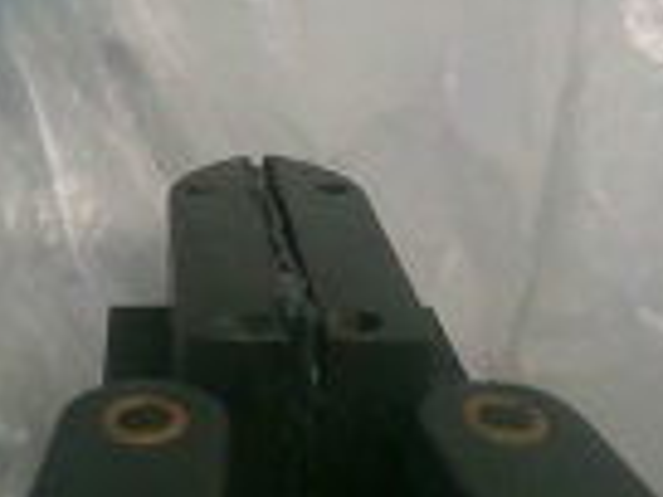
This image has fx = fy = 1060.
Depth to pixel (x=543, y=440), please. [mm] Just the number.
75
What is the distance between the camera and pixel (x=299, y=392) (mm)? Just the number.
81
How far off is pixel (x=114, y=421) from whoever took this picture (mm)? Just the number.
73
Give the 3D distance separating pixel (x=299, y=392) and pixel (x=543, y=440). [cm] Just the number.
2
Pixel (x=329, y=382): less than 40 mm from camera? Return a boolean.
False
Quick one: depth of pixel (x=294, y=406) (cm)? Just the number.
8
